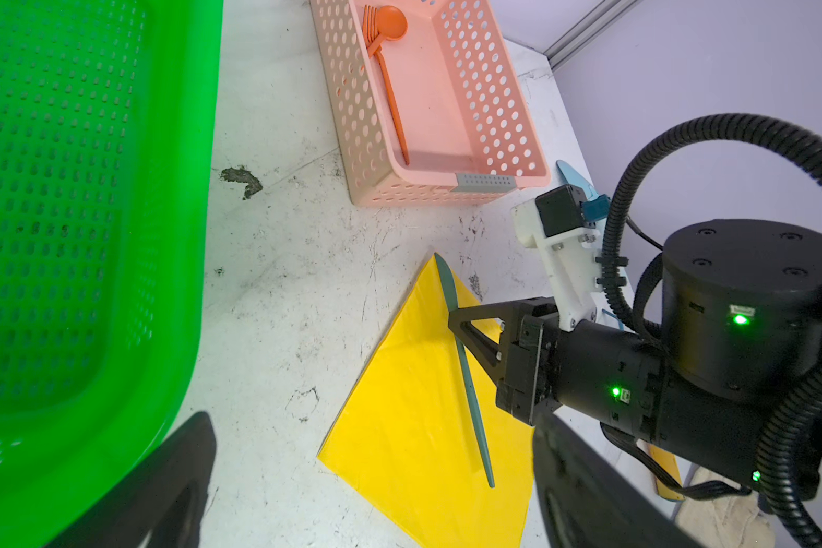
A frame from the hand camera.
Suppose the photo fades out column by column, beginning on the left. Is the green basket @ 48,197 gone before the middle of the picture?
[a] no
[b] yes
b
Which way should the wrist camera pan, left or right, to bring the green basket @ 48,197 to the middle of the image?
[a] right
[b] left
b
